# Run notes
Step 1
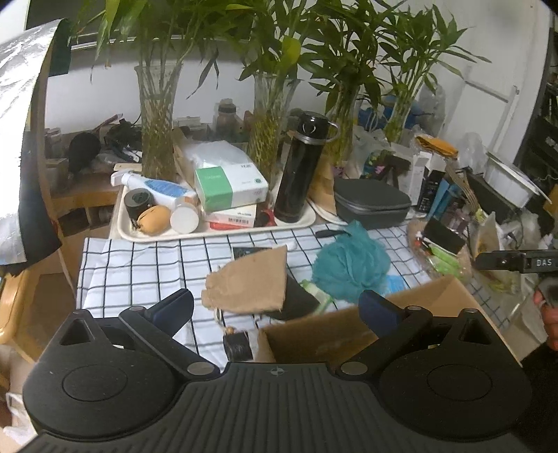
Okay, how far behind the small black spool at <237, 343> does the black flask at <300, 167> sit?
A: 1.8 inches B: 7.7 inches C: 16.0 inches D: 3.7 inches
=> B
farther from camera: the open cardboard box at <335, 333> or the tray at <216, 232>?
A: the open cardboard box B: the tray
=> B
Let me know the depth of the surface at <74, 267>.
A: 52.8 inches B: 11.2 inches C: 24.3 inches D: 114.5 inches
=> C
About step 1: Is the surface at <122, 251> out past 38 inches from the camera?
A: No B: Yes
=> A
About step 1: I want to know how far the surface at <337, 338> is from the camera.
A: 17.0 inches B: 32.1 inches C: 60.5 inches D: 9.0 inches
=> D
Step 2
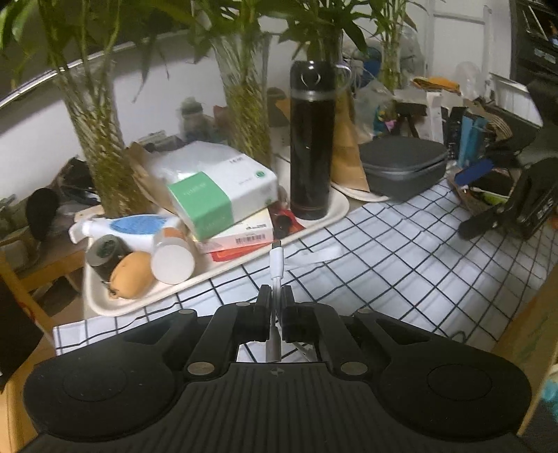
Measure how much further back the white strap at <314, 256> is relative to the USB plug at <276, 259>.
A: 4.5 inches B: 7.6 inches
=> B
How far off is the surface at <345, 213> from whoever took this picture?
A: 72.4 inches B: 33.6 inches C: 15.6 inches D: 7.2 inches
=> C
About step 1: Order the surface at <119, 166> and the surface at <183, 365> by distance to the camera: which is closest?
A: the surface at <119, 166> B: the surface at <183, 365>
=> B
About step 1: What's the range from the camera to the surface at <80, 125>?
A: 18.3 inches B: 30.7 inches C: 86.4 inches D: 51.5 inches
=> B
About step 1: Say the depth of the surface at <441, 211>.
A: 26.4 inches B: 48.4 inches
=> A
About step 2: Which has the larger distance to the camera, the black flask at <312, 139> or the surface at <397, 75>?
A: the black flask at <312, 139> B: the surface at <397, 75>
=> B
